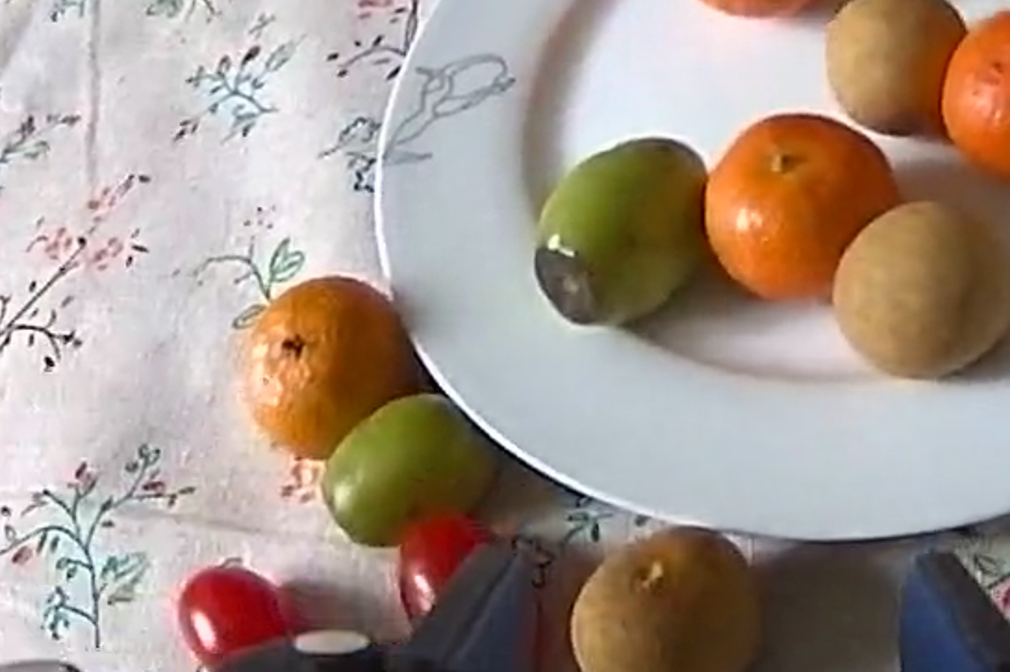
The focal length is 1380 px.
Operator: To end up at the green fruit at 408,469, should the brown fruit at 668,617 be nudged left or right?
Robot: left
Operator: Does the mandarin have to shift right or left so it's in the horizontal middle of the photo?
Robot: right
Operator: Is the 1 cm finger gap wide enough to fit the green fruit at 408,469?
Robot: no
